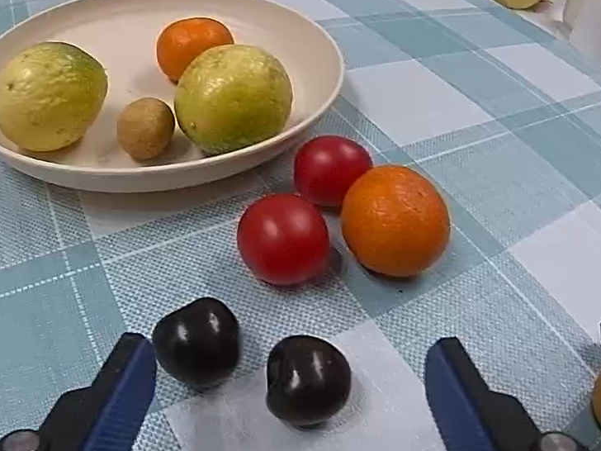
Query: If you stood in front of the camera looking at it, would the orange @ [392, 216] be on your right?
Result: no
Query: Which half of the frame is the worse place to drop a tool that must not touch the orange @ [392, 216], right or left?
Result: right
